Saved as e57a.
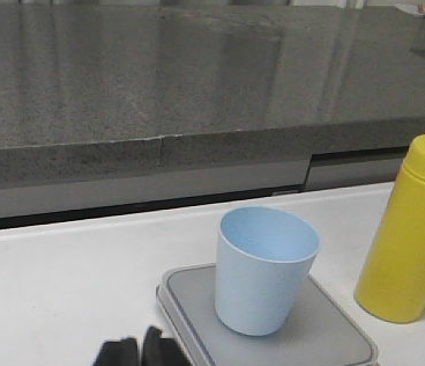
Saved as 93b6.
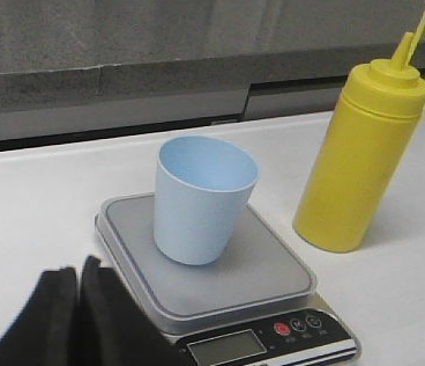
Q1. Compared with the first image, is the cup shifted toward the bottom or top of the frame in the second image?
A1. top

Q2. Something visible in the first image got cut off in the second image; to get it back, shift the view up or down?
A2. up

